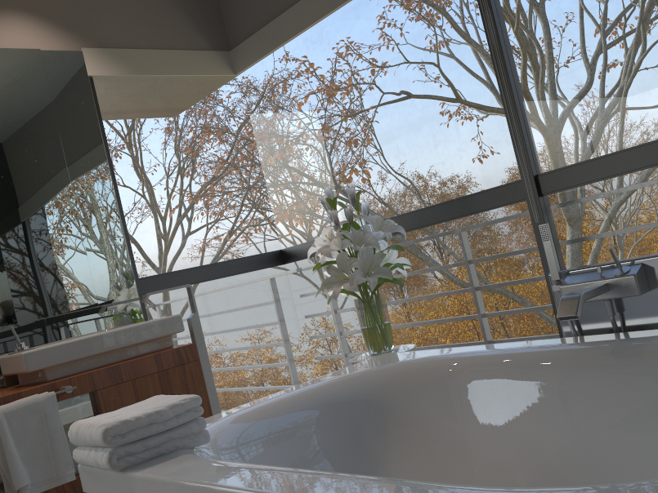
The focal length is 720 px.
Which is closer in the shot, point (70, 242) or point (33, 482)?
point (33, 482)

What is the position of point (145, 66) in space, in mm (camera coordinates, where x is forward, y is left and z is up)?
(4031, 1019, 1003)

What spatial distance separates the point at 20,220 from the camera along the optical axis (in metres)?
3.43

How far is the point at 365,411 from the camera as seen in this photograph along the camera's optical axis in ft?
8.40

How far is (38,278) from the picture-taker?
11.3 feet

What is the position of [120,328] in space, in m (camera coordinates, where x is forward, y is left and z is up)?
(3.25, 0.94, -0.37)

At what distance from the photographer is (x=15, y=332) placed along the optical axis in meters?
3.35

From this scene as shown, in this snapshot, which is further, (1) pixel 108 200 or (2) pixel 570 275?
(1) pixel 108 200

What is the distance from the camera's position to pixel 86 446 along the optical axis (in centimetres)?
209

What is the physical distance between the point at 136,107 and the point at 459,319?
5301 millimetres

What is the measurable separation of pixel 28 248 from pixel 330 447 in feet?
6.07

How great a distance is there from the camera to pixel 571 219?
1456 centimetres

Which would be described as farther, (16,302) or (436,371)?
(16,302)

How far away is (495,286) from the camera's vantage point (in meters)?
6.71

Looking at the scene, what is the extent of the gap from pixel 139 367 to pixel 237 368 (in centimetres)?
622

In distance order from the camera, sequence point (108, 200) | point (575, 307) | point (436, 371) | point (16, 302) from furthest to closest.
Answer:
point (108, 200) → point (16, 302) → point (436, 371) → point (575, 307)

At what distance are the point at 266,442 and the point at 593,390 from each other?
1.02m

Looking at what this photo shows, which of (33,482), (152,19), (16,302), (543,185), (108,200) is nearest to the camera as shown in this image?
(33,482)

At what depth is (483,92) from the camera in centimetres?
509

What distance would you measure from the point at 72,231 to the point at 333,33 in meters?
3.57

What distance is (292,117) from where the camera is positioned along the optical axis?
111ft

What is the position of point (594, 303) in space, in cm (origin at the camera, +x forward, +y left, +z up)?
(232, -85, -18)

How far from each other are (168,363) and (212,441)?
3.87 feet
